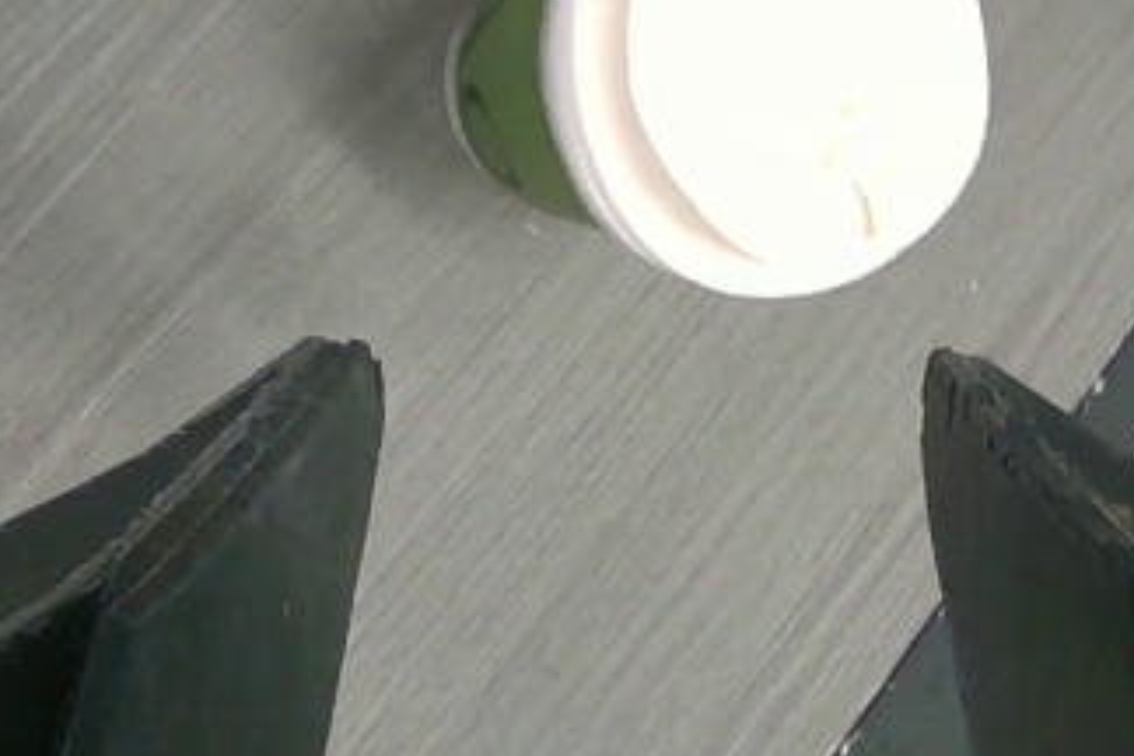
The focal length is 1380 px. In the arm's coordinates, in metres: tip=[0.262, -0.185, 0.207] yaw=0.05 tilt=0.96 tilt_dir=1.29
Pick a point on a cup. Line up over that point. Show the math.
Cup: pixel (736, 75)
Where the gripper would land: (299, 284)
Gap right in the image ≈ 0.051 m
Gap up in the image ≈ 0.040 m
Image right, in the arm's axes = (cos(yaw), sin(yaw)) = (cos(0.05), sin(0.05)) = (0.999, 0.050)
Image up, in the arm's axes = (-sin(yaw), cos(yaw)) = (-0.050, 0.999)
Move = gap right × image right + gap up × image up = 0.051 × (0.999, 0.050) + 0.040 × (-0.050, 0.999) = (0.049, 0.043) m
New position = tip + move = (0.262, -0.185) + (0.049, 0.043) = (0.311, -0.142) m
Distance to move = √(0.049² + 0.043²) = 0.065 m
Lined up before the move (within 0.02 m)? 0.065 ≥ 0.02, so no
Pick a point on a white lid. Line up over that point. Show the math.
White lid: pixel (806, 64)
Where the gripper would land: (299, 284)
Gap right in the image ≈ 0.066 m
Gap up in the image ≈ 0.044 m
Image right, in the arm's axes = (cos(yaw), sin(yaw)) = (cos(0.05), sin(0.05)) = (0.999, 0.050)
Image up, in the arm's axes = (-sin(yaw), cos(yaw)) = (-0.050, 0.999)
Move = gap right × image right + gap up × image up = 0.066 × (0.999, 0.050) + 0.044 × (-0.050, 0.999) = (0.064, 0.047) m
New position = tip + move = (0.262, -0.185) + (0.064, 0.047) = (0.326, -0.138) m
Distance to move = √(0.064² + 0.047²) = 0.079 m
Lined up before the move (within 0.02 m)? 0.079 ≥ 0.02, so no
